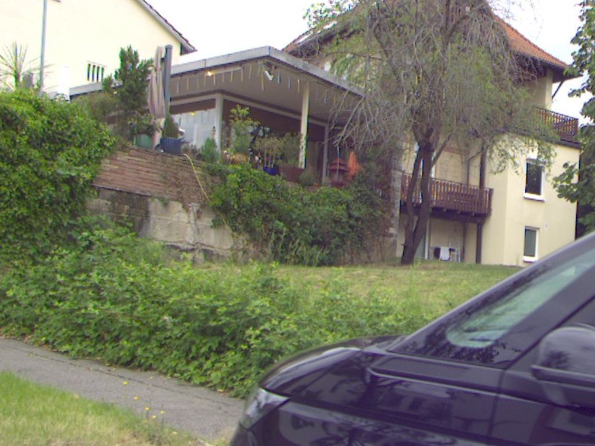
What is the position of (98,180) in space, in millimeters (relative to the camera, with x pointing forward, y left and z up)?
(12822, 3013, 603)

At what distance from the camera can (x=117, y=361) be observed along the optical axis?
347 inches

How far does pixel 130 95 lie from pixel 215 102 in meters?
6.23

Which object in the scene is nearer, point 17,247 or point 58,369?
point 58,369

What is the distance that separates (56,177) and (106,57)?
18006 mm

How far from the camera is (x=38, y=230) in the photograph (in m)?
11.8

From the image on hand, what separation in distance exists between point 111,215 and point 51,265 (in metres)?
1.44

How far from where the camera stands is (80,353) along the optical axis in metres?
9.50

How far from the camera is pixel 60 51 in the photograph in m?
27.7

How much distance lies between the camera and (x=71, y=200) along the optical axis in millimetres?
12284

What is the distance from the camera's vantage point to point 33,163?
1165cm

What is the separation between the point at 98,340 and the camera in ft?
31.6

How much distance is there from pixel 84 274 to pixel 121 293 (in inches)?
27.7

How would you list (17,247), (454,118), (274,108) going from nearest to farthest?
1. (17,247)
2. (454,118)
3. (274,108)

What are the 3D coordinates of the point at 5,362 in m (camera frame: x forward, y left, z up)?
(8.62, 2.98, -1.44)

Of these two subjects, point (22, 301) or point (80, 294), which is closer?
point (80, 294)

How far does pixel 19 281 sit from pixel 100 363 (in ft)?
9.78

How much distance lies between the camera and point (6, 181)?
11463 mm

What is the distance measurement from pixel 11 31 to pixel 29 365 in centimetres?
2065

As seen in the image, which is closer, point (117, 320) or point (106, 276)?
point (117, 320)

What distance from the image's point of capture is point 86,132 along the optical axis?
40.5 ft

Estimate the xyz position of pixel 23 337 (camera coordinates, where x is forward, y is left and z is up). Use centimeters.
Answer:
(1041, 337, -144)

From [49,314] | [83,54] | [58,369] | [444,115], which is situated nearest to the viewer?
[58,369]
